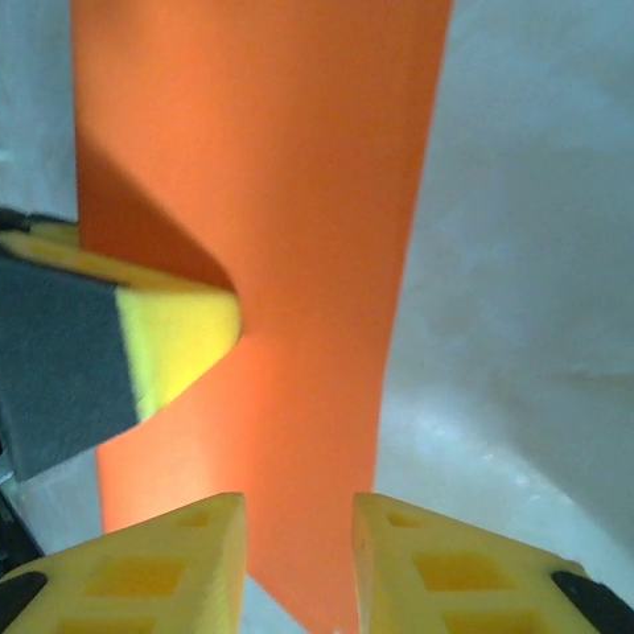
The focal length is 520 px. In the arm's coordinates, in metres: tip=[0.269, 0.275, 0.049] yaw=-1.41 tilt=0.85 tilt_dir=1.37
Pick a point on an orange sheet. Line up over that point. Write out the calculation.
Orange sheet: pixel (251, 131)
Spot straight below the gripper: (423, 454)
Gap right in the picture: about -0.051 m
Gap up in the picture: about 0.076 m
Picture right, in the arm's axes = (cos(yaw), sin(yaw)) = (cos(-1.41), sin(-1.41)) = (0.160, -0.987)
Picture up, in the arm's axes = (-sin(yaw), cos(yaw)) = (0.987, 0.160)
Move = gap right * picture right + gap up * picture up = -0.051 * (0.160, -0.987) + 0.076 * (0.987, 0.160) = (0.067, 0.062) m
Target = tip + move = (0.269, 0.275) + (0.067, 0.062) = (0.336, 0.337) m
Distance to move = sqrt(0.067^2 + 0.062^2) = 0.091 m
Lined up already (within 0.02 m)? 0.091 >= 0.02, so no
